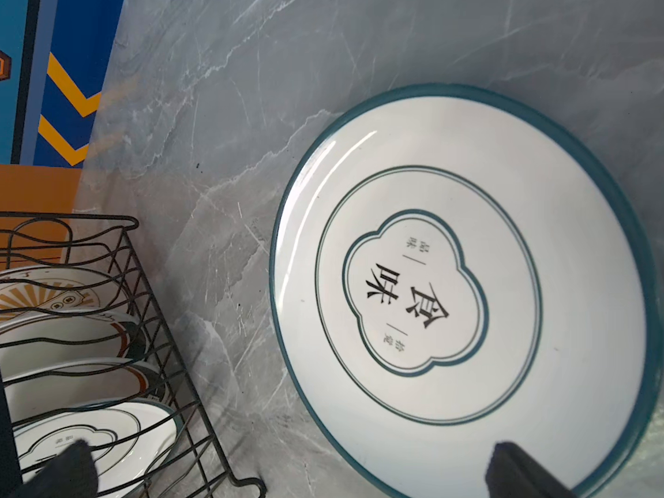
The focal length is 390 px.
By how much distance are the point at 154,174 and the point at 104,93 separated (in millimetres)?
166

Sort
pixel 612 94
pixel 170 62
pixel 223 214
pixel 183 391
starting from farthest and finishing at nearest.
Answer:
pixel 183 391, pixel 170 62, pixel 223 214, pixel 612 94

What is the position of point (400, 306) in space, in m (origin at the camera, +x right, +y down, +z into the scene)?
(0.033, 0.027, 0.199)

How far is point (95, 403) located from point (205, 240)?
5.50 inches

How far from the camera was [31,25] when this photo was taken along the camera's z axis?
390 mm

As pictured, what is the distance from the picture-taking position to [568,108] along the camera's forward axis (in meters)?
0.153

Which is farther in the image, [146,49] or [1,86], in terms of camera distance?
[1,86]

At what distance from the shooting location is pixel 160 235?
37.6cm

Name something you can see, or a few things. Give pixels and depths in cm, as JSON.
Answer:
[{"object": "matching plate", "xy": [446, 295], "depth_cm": 18.3}]

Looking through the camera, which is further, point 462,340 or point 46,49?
point 46,49

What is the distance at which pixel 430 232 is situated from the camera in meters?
0.186

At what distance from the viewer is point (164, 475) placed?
407 mm

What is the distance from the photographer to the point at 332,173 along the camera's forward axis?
0.213m

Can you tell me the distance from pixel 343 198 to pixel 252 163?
9.2 centimetres

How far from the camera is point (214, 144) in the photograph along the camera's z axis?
30.5 cm

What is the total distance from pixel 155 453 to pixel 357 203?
0.303m

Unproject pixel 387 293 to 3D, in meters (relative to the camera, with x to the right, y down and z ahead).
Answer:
(0.027, 0.021, 0.204)

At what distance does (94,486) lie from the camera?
0.089m
